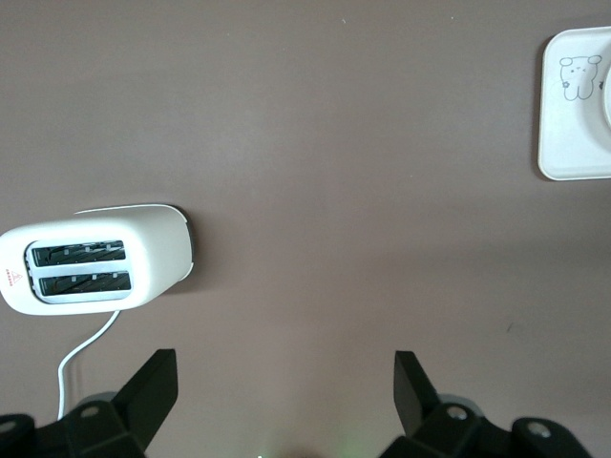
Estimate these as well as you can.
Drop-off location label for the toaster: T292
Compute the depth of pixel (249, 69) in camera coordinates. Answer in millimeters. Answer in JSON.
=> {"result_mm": 585}
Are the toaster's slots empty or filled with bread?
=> Empty
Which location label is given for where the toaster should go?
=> The toaster should go to location T292.
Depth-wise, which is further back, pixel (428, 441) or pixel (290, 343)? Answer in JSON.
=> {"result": "pixel (290, 343)"}
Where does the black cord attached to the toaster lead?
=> The cord is white, not black.
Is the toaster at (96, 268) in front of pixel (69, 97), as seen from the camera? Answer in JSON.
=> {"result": true}
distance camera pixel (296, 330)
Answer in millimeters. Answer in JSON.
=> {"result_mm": 654}
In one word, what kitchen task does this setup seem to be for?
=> Toasting
